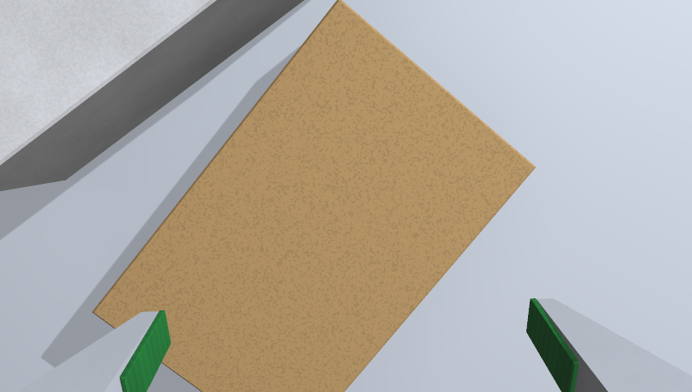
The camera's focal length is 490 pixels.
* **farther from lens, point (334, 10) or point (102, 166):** Point (102, 166).
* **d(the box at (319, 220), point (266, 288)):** 0.03 meters.
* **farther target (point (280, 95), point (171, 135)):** Point (171, 135).
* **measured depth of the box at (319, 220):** 0.18 meters.
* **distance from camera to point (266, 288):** 0.18 meters.
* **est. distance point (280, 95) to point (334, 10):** 0.04 meters.
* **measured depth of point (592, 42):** 0.20 meters.
